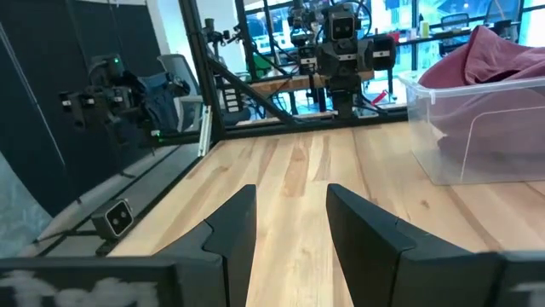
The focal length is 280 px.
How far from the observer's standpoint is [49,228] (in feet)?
7.287

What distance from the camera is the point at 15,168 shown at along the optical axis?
205.3 cm

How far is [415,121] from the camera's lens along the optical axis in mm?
472

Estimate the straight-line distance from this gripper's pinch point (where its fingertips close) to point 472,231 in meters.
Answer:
0.317

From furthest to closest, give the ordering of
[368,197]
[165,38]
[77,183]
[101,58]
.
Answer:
[165,38] → [77,183] → [101,58] → [368,197]

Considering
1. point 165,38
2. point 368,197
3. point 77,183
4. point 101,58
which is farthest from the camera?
point 165,38

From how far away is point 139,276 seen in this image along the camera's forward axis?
0.112 feet

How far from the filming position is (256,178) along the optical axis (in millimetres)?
546

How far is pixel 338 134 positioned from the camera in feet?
2.274

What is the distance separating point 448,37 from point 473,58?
12.925ft

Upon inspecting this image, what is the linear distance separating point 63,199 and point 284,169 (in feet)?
8.576

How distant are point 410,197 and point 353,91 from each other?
37.2 cm

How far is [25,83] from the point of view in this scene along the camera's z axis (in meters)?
2.142

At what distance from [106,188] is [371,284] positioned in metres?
3.237

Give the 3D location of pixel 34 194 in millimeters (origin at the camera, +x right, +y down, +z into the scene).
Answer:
(-1874, 317, 2164)

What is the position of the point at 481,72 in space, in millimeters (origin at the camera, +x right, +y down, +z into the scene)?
(340, -131, 444)

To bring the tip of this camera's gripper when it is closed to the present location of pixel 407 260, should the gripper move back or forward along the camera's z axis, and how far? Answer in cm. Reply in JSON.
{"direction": "back", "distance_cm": 5.3}

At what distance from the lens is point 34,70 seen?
86.80 inches

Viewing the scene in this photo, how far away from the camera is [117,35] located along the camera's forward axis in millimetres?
3031

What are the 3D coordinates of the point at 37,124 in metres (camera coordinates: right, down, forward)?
(-1.892, -0.240, 2.216)

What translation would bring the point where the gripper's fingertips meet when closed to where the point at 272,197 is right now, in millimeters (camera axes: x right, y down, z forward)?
(-10, 55, 361)

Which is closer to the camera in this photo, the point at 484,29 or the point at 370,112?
the point at 484,29

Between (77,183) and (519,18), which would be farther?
(519,18)

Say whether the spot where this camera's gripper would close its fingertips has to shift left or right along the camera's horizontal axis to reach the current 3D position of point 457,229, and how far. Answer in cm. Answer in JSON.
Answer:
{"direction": "right", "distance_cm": 21.2}

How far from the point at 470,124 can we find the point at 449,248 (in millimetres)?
388

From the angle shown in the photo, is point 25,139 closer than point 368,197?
No

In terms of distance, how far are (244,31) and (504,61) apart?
2.391 meters
